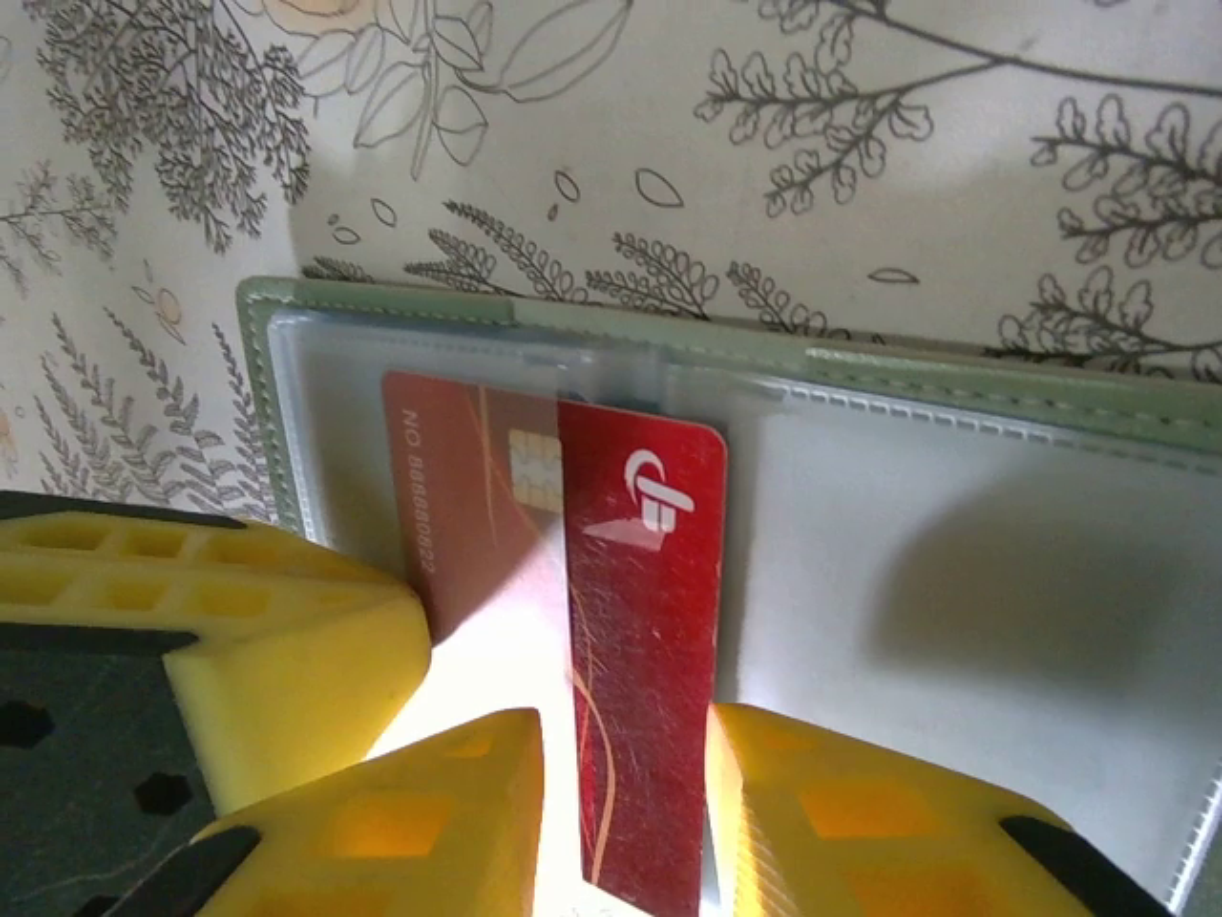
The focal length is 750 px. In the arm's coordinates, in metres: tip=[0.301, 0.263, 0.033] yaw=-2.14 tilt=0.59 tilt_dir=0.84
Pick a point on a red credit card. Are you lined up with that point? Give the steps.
Red credit card: at (537, 501)
Where the gripper would land: (675, 687)
Error right in the picture ~ -0.021 m
Error up in the picture ~ 0.024 m
Picture right, in the arm's axes = (cos(yaw), sin(yaw)) = (cos(-2.14), sin(-2.14)) = (-0.539, -0.842)
Picture up, in the arm's axes = (-sin(yaw), cos(yaw)) = (0.842, -0.539)
Move = error right * picture right + error up * picture up = -0.021 * (-0.539, -0.842) + 0.024 * (0.842, -0.539) = (0.032, 0.005) m
Target = tip + move = (0.301, 0.263) + (0.032, 0.005) = (0.333, 0.268) m
Distance to move = sqrt(0.032**2 + 0.005**2) = 0.032 m
Lined up (within 0.02 m)? 0.032 >= 0.02, so no
